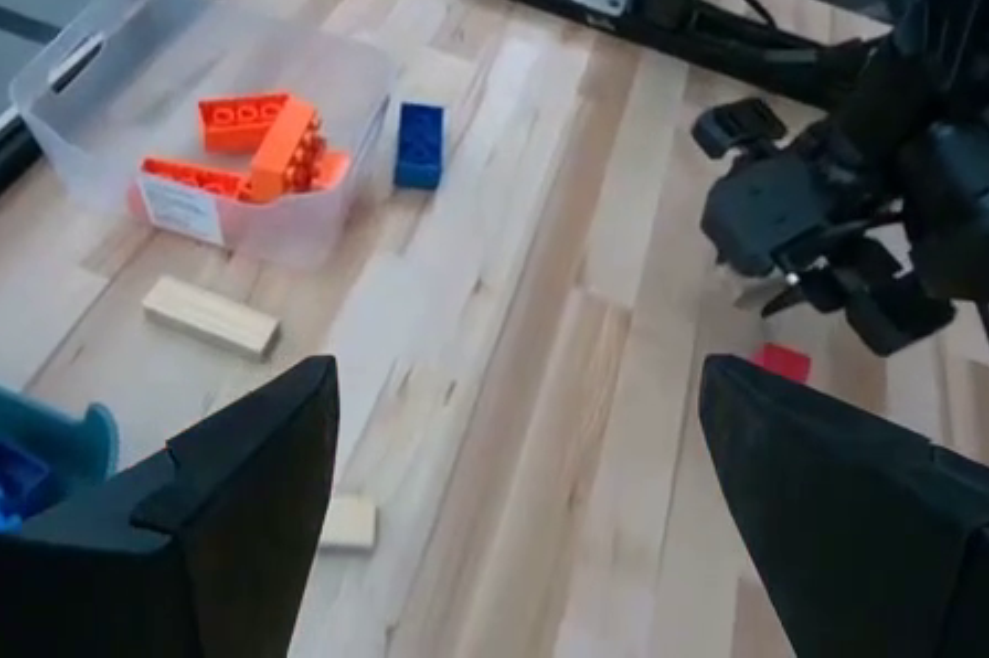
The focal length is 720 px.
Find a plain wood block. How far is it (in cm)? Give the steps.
Pixel: (184, 305)
Opposite edges: (149, 293), (272, 342)
Apparent size = √((272 - 149)² + (342 - 293)²) = 132 px
Actual size ≈ 7.8 cm
Distance = focal length · actual size / apparent size = 720 · 7.8 / 132 = 42.5 cm
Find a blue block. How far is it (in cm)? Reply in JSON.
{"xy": [424, 118], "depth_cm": 52.6}
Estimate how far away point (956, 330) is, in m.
0.522
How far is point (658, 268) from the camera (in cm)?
51.0
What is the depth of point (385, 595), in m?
0.353
